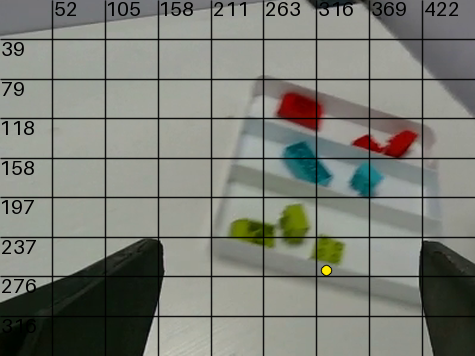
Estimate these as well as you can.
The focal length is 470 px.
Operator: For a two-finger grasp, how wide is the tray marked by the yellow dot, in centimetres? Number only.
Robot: 26.1
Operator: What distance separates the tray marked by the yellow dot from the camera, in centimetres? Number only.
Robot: 49.1
